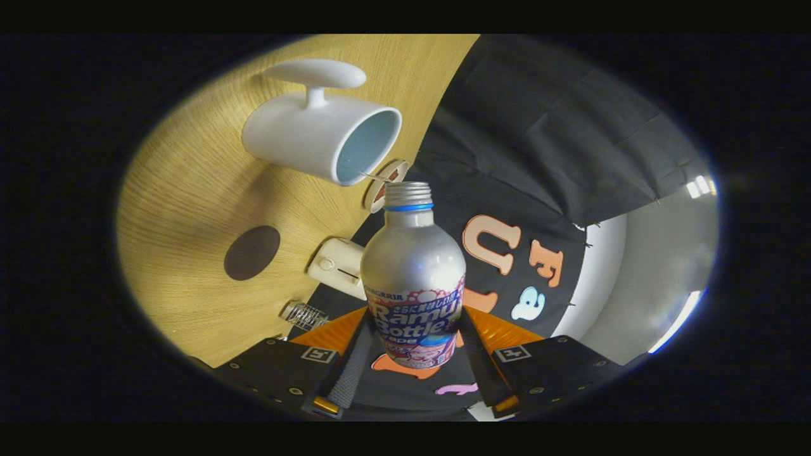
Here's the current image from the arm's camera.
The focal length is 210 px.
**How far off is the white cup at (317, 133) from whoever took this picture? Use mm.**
89 millimeters

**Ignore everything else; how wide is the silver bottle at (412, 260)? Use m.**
0.059 meters

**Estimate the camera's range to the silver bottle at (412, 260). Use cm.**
10.2 centimeters

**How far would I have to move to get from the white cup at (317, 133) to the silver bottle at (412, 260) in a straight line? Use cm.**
9.2 centimeters

